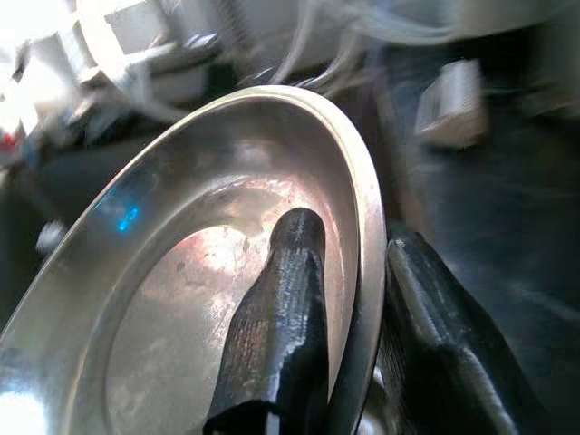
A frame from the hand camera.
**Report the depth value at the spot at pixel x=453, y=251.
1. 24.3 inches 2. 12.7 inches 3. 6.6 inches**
3.

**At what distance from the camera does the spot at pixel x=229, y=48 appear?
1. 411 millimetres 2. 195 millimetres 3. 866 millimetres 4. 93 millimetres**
1.

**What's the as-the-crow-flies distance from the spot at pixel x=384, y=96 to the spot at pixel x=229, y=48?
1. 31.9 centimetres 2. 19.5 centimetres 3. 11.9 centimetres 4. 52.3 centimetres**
2.

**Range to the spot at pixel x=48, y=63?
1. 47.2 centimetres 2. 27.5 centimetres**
1.

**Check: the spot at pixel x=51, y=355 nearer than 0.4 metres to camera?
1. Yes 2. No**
1.

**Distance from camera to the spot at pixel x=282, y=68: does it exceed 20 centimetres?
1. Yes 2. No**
1.

